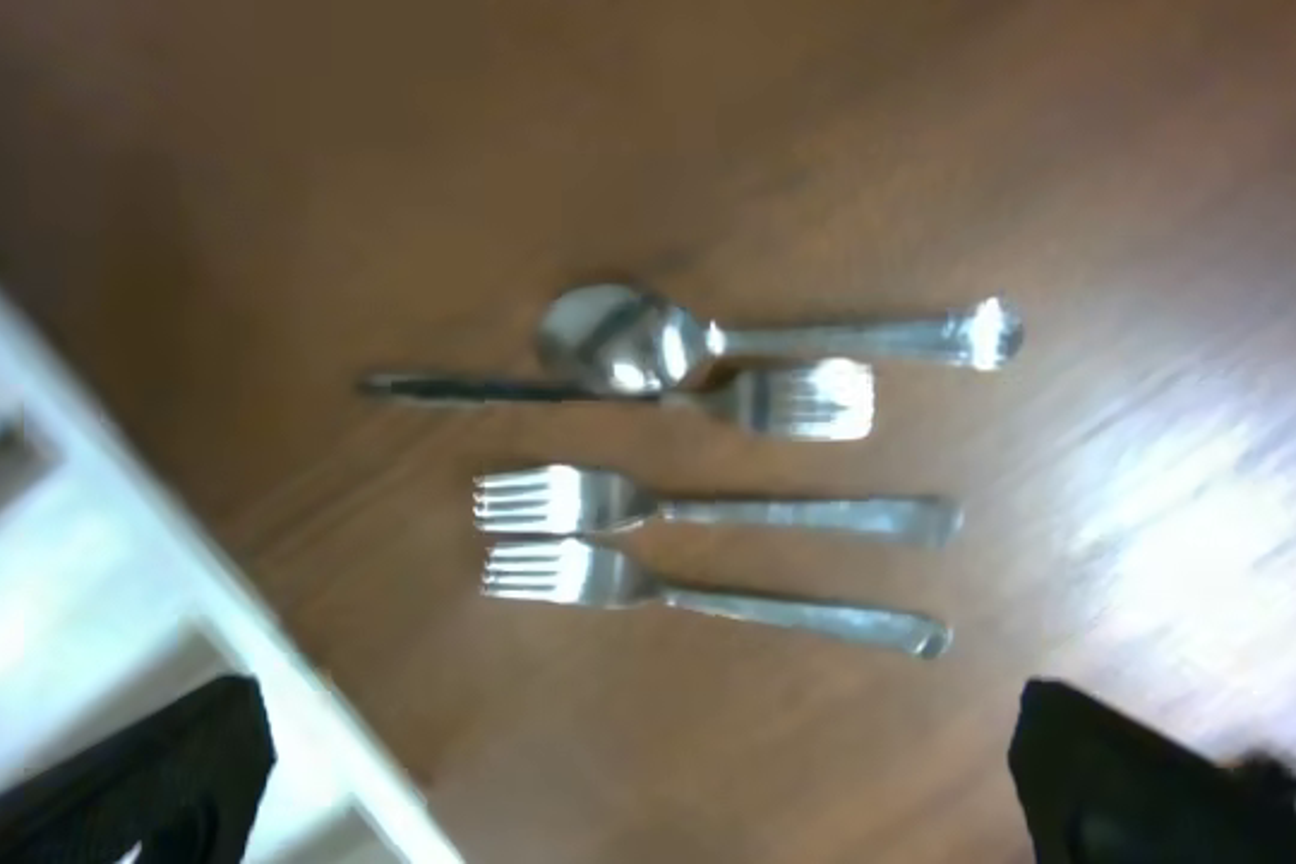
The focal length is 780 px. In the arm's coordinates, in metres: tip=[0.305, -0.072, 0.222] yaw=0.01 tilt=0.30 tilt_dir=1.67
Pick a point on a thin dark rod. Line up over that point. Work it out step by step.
Thin dark rod: pixel (459, 387)
Where the gripper would land: (650, 441)
Gap right in the picture ≈ -0.078 m
Gap up in the picture ≈ 0.022 m
Picture right, in the arm's axes = (cos(yaw), sin(yaw)) = (cos(0.01), sin(0.01)) = (1.000, 0.010)
Picture up, in the arm's axes = (-sin(yaw), cos(yaw)) = (-0.010, 1.000)
Move = gap right × picture right + gap up × picture up = -0.078 × (1.000, 0.010) + 0.022 × (-0.010, 1.000) = (-0.078, 0.021) m
Target = tip + move = (0.305, -0.072) + (-0.078, 0.021) = (0.227, -0.051) m
Length of the move = √((-0.078)² + 0.021²) = 0.081 m
Lined up already (within 0.02 m)? 0.081 ≥ 0.02, so no
